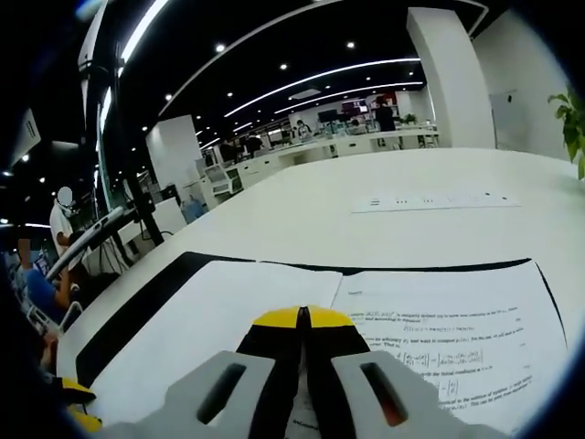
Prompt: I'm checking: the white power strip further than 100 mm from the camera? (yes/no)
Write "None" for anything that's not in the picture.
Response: yes

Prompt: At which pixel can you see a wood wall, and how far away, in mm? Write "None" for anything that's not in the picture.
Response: None

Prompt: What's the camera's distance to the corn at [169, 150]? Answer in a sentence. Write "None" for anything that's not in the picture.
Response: None

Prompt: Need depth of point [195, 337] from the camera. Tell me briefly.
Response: Roughly 122 mm.

